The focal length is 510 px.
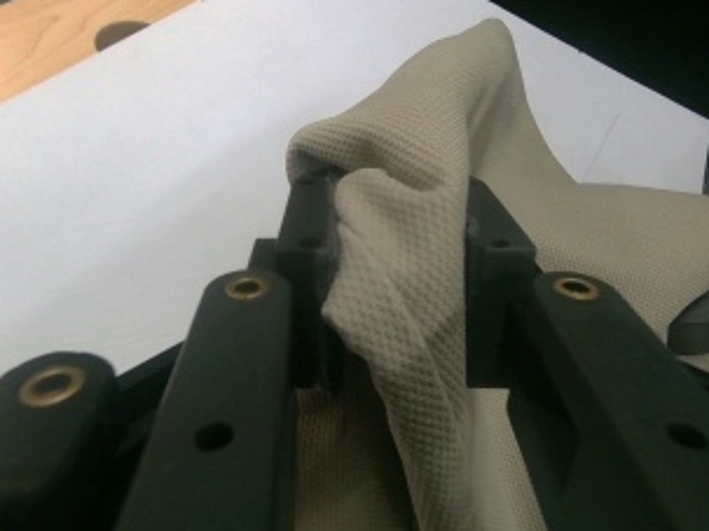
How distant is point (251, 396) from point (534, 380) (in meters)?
0.045

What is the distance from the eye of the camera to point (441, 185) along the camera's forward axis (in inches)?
3.74

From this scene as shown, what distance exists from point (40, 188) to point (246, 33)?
0.597ft

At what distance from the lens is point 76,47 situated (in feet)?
1.143

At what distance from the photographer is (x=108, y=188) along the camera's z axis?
265 millimetres

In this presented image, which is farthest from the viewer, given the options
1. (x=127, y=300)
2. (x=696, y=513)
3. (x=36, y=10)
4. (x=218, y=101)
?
(x=36, y=10)

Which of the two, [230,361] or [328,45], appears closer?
[230,361]

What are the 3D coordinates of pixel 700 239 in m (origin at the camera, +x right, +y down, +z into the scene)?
(0.105, -0.008, 0.154)

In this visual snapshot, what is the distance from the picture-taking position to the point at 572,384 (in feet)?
0.212

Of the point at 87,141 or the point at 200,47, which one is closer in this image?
the point at 87,141

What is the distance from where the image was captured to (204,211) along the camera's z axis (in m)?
0.271

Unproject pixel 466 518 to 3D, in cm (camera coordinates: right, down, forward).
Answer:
(2.2, 4.9, 9.9)

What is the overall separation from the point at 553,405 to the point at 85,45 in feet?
1.294

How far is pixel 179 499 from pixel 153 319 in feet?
0.662

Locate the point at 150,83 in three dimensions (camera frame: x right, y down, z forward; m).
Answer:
(-0.127, -0.114, 0.314)

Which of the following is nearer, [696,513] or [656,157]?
[696,513]

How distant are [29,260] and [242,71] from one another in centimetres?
17.9

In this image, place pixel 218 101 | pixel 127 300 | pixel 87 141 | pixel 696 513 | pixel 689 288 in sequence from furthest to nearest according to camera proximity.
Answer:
pixel 218 101 > pixel 87 141 > pixel 127 300 > pixel 689 288 > pixel 696 513

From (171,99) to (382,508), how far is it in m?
0.282

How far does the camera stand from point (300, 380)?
0.087 metres

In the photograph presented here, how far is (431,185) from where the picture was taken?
0.096 metres

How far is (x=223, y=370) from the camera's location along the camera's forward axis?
62 millimetres

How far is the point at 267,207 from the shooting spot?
0.923ft
